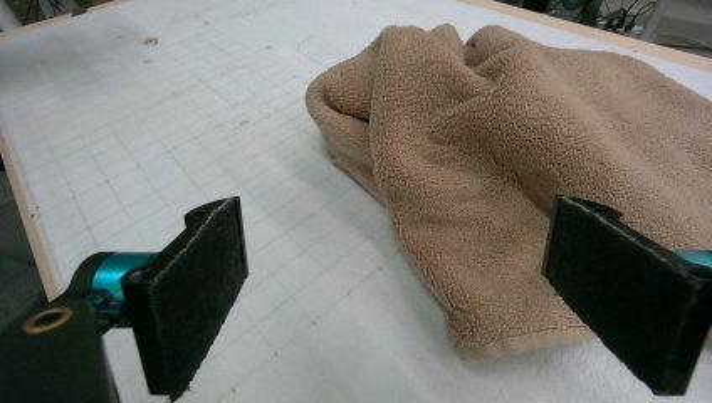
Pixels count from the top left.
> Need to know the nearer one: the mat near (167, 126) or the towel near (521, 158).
towel
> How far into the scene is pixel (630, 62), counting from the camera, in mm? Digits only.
238
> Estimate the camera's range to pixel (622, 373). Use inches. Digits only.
6.4
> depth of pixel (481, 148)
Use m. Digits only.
0.184
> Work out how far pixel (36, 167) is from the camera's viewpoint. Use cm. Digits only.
28.8
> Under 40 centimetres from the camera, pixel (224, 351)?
yes
